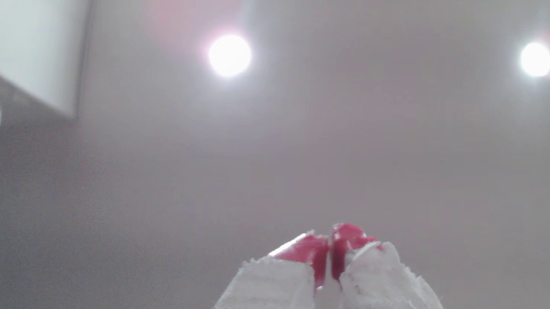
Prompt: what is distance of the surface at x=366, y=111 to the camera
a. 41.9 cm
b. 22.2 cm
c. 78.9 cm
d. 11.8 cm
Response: c. 78.9 cm

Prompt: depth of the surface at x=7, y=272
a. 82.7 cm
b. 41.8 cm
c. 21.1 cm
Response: a. 82.7 cm

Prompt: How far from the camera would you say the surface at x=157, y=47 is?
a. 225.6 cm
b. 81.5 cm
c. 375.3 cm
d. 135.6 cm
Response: b. 81.5 cm

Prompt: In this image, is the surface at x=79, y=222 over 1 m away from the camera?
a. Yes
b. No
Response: b. No

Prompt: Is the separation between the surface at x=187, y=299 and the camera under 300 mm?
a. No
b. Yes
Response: a. No

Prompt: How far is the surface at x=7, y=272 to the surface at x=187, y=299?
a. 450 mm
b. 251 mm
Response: a. 450 mm

